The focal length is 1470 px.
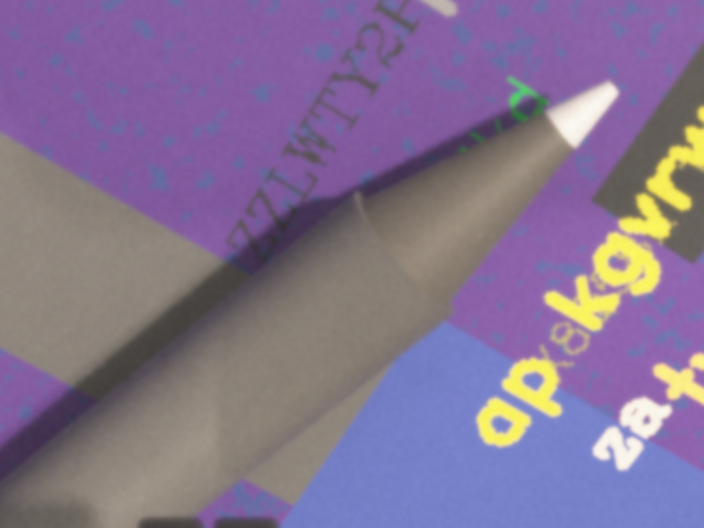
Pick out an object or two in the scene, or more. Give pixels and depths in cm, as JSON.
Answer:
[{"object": "marker", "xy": [218, 401], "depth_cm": 16.1}]

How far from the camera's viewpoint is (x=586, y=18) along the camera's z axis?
165mm

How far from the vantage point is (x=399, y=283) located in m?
0.157

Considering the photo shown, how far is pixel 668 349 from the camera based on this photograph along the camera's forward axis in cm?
18.0

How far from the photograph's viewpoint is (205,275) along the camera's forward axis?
175mm

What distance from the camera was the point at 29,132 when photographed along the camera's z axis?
0.551 ft

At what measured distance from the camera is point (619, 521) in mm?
188

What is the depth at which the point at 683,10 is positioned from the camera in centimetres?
16.5
